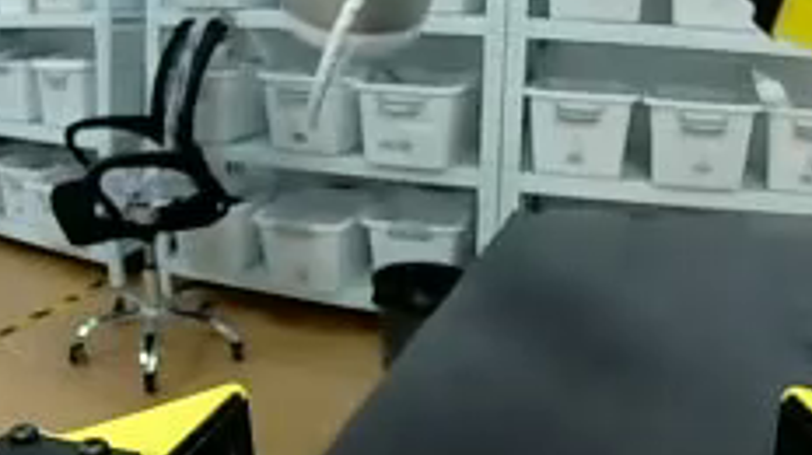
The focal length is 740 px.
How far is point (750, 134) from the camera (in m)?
1.95
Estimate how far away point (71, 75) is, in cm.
227.0
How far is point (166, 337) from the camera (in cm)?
199.1
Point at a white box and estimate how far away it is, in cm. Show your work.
Pixel: (579, 124)
Opposite edges: (530, 126), (628, 134)
Apparent size = √((628 − 530)² + (134 − 126)²) = 98 px
True size ≈ 26.0 cm
Depth = focal length × true size / apparent size = 740 × 26.0 / 98 = 196.3 cm
